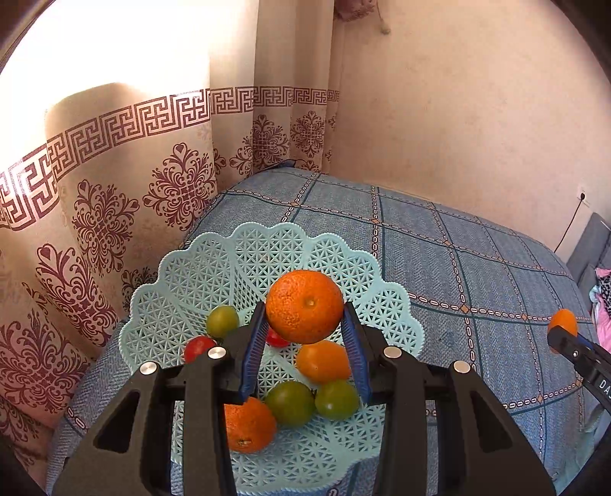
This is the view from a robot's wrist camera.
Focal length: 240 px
pixel (418, 143) vs pixel (161, 103) farther ... pixel (418, 143)
pixel (156, 145) z distance from camera ... 243 mm
pixel (156, 145) distance from pixel (178, 68) ... 110 mm
distance from camera to pixel (178, 68) ... 203 mm
camera depth of pixel (247, 381) ... 69 mm
camera-to-pixel (419, 203) distance ... 436 mm
